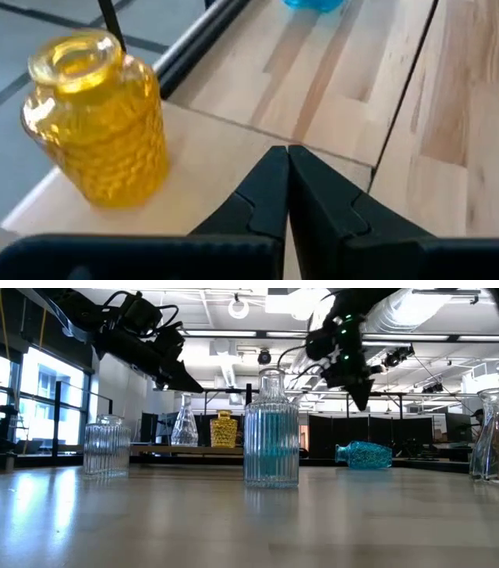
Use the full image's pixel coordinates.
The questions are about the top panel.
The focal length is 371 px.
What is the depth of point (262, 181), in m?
0.079
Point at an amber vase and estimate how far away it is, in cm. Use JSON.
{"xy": [97, 132], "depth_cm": 18.8}
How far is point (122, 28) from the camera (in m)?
2.015
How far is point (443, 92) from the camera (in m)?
0.366
